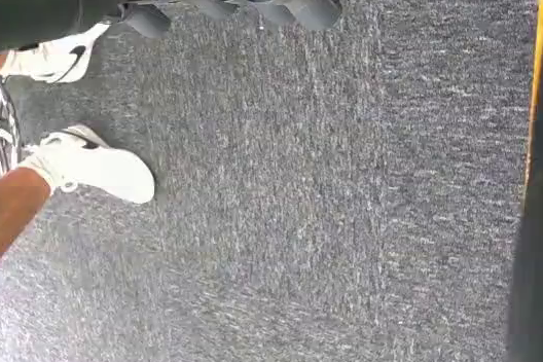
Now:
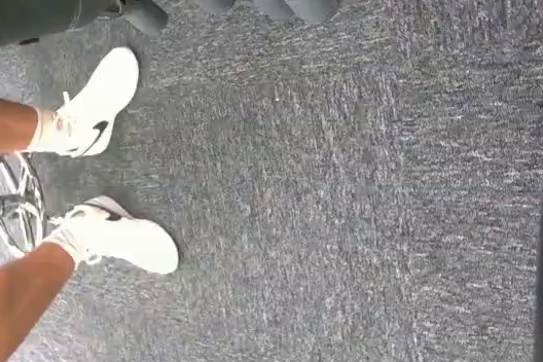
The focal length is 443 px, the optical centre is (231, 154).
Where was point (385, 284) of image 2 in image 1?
[355, 216]
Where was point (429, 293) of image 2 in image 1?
[397, 225]
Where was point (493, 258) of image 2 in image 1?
[461, 192]
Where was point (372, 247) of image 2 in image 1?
[347, 180]
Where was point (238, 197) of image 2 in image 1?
[216, 128]
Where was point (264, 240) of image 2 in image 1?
[241, 171]
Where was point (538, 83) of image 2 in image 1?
[525, 19]
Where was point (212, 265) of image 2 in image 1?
[188, 196]
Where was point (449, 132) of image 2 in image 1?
[432, 66]
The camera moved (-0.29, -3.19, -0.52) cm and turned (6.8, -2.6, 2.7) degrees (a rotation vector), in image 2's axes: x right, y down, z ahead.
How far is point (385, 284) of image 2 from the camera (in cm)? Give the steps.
Match in image 1: (355, 216)
Lens distortion: small
With the camera's turn undone = (355, 216) rotated by (-6.8, 2.6, -2.7) degrees = (384, 265)
Shift in y = 265 - 284 = -19 px
Pixels from centre = 265 - 154 = 111 px
Depth = (focal length * move down - pixels from centre * move ahead) / shift = (443 * (-3.19) - 111 * (-0.52)) / (-19) = (-1413.17 - (-57.72)) / (-19) = -1355.45 / (-19) = 71.3 cm
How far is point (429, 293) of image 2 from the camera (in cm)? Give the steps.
Match in image 1: (397, 225)
Lens distortion: small
With the camera's turn undone = (397, 225) rotated by (-6.8, 2.6, -2.7) degrees = (430, 273)
Shift in y = 273 - 293 = -20 px
Pixels from centre = 273 - 154 = 119 px
Depth = (focal length * move down - pixels from centre * move ahead) / shift = (443 * (-3.19) - 119 * (-0.52)) / (-20) = (-1413.17 - (-61.88)) / (-20) = -1351.29 / (-20) = 67.6 cm
